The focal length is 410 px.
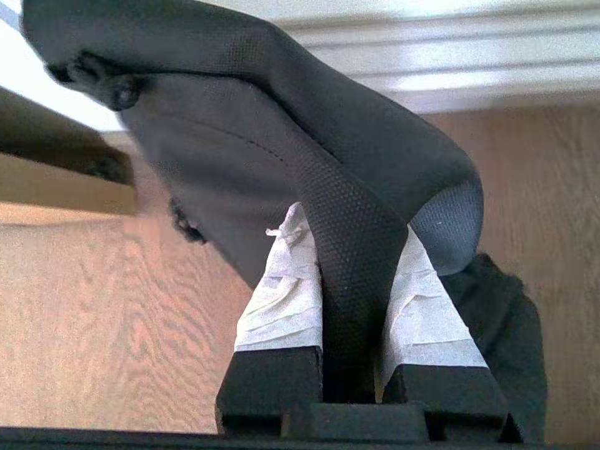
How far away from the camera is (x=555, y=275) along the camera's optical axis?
550mm

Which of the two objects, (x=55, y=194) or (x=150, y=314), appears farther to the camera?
(x=150, y=314)

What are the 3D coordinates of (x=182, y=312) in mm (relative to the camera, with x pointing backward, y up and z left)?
(-573, -124, 165)

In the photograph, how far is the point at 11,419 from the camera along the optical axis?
0.59 meters

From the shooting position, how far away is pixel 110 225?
583 mm

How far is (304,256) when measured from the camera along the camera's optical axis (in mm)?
104

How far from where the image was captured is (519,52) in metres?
0.49

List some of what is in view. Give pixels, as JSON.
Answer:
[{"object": "soft black bag", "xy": [229, 143]}]

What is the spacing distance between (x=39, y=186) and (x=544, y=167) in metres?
0.61

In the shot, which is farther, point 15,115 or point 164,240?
point 164,240

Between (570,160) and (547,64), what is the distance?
0.14 m

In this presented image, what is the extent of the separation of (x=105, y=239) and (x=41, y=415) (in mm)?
271

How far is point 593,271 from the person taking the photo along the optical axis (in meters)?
0.55

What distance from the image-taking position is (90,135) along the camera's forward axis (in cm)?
50.4

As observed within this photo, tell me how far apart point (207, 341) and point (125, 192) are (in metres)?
0.23

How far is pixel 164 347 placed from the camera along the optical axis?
0.57 metres

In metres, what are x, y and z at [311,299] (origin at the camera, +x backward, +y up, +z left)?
(-0.091, -0.017, -0.003)
